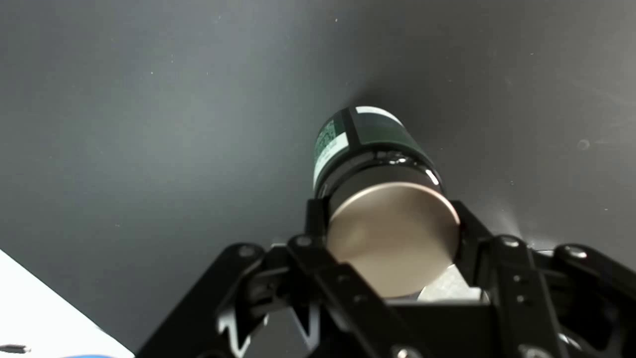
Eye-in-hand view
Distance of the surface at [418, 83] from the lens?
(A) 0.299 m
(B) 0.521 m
A
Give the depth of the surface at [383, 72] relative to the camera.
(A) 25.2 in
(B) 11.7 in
B
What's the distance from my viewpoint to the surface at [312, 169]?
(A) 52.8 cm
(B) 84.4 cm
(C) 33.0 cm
C
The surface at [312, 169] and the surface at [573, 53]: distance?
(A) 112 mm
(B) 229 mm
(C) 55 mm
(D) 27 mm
B
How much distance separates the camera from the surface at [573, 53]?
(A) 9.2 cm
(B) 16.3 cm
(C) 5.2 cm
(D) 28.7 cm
D
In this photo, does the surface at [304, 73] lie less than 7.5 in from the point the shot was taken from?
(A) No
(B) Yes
A
